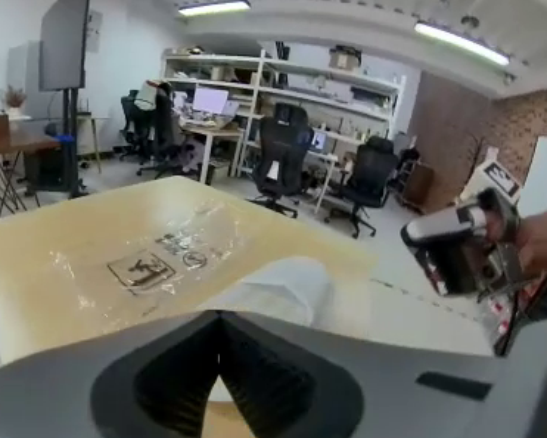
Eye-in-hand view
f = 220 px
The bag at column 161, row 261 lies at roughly 0.31 m from the camera.
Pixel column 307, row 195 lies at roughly 3.44 m from the camera.
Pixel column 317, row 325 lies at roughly 0.30 m from the camera.
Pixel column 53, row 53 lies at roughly 0.82 m from the camera.
